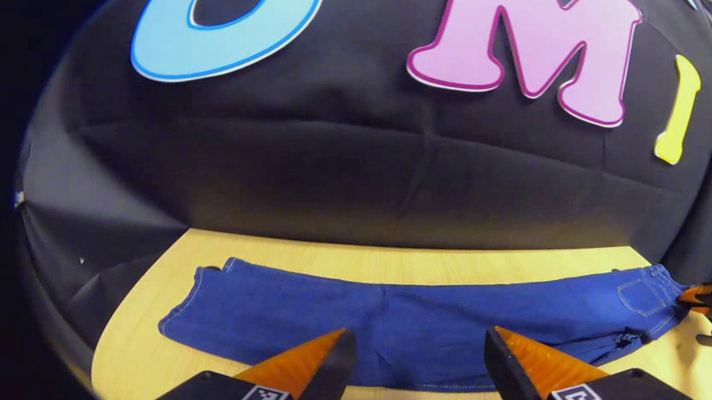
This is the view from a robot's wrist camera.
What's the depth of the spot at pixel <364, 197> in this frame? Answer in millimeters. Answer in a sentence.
From where the picture was taken, the spot at pixel <364, 197> is about 426 mm away.

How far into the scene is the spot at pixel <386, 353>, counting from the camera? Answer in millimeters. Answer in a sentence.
From the viewpoint of this photo, the spot at pixel <386, 353> is 297 mm away.

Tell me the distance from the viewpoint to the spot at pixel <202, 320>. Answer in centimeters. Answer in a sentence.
The spot at pixel <202, 320> is at a depth of 31.9 cm.

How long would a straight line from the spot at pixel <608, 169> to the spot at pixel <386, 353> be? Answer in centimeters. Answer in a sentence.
Taking depth into account, the spot at pixel <608, 169> and the spot at pixel <386, 353> are 52.8 cm apart.

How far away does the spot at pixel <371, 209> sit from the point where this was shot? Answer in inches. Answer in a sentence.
The spot at pixel <371, 209> is at a depth of 17.4 in.

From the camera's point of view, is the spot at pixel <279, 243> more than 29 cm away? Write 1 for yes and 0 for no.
1

